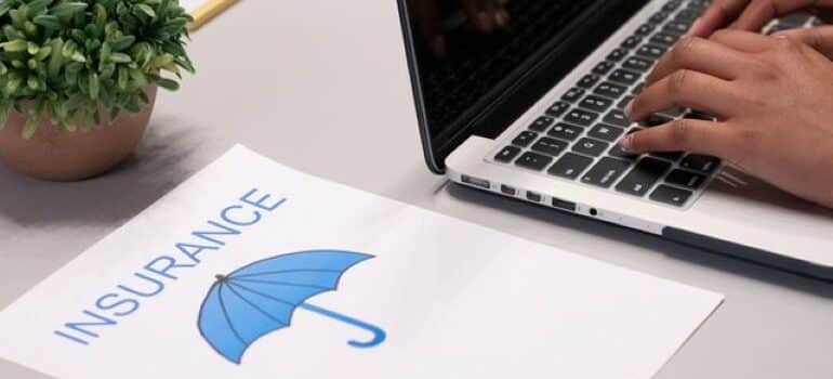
### how far away is the black key near (643, 177) from the camera in this shot
I need it in centimeters. Number only.
87.1

### I'd like the distance from the camera to pixel (314, 295). I need it in centimeters. Number only.
82.0

### How far is pixel (436, 171) from me, looking through this camera? I need it in centimeters. Number only.
88.6

